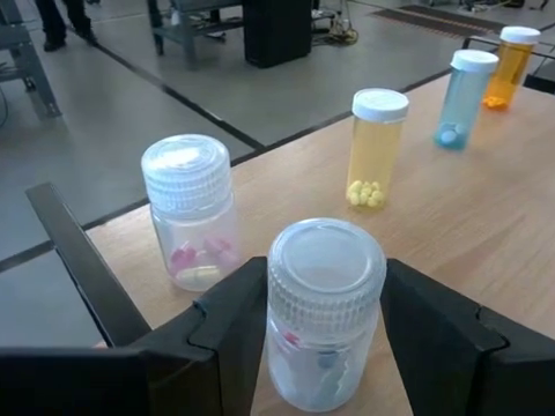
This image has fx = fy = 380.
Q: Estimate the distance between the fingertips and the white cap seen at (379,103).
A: About 10.2 centimetres
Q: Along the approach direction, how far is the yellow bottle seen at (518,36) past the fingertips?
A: About 21.5 centimetres
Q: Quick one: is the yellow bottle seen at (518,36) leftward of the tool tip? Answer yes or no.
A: No
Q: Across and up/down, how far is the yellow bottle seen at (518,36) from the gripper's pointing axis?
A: Right by 15.9 centimetres, then up by 8.4 centimetres
